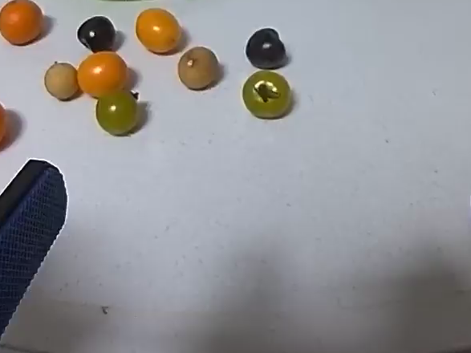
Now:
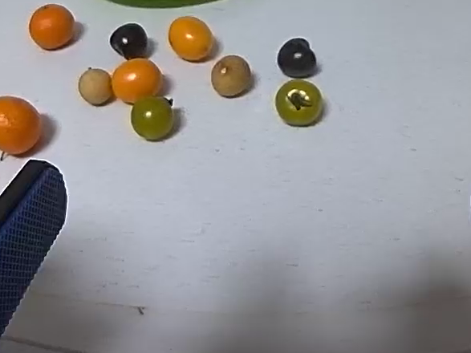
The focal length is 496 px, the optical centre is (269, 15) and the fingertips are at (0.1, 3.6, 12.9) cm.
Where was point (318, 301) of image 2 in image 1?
[296, 299]
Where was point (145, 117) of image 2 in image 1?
[110, 111]
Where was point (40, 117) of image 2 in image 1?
[6, 113]
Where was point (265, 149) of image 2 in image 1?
[235, 142]
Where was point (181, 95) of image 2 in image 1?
[147, 88]
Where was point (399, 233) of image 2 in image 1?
[377, 227]
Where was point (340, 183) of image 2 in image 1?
[313, 176]
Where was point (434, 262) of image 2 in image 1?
[414, 258]
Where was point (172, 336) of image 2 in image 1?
[148, 336]
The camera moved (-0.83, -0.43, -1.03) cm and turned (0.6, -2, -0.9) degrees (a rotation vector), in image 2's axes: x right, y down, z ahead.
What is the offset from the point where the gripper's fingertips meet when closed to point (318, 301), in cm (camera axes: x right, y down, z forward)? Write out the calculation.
In image 1: (296, 299)
Lens distortion: too large to triangulate
Depth ≈ 20.7 cm
Right of the camera ≈ 2.3 cm
Down from the camera ≈ 13.6 cm
From the fingertips = (right, down, depth) − fingertips = (2.3, 13.6, 20.7) − (0.1, 3.6, 12.9) = (2.2, 10.0, 7.8) cm
Between the fingers? no
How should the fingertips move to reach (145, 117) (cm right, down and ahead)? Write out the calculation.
In image 1: (110, 111)
Lens distortion: too large to triangulate
Depth ≈ 29.6 cm
Right of the camera ≈ -7.6 cm
Down from the camera ≈ 6.3 cm
From the fingertips = (right, down, depth) − fingertips = (-7.6, 6.3, 29.6) − (0.1, 3.6, 12.9) = (-7.7, 2.7, 16.7) cm
Between the fingers? no
